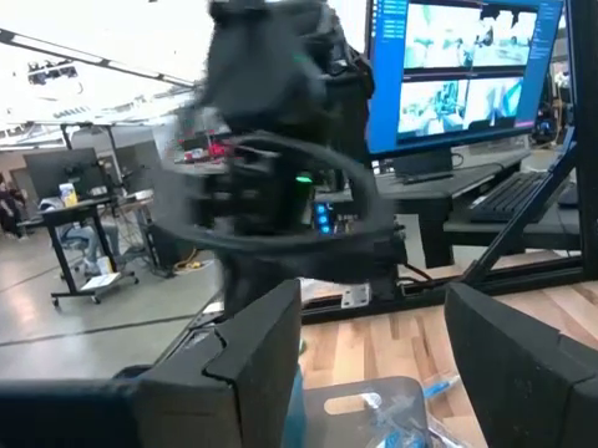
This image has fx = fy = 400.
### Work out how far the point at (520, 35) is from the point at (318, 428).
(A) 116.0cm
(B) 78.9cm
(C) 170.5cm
(A) 116.0cm

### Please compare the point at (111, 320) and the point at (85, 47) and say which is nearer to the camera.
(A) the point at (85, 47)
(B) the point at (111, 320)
(B) the point at (111, 320)

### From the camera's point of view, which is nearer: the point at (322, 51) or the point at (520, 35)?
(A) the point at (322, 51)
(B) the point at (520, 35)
(A) the point at (322, 51)

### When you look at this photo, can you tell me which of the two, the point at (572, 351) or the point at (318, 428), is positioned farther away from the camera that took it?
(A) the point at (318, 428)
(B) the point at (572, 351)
(A) the point at (318, 428)

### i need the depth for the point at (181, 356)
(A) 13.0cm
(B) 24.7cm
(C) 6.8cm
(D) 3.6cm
(C) 6.8cm

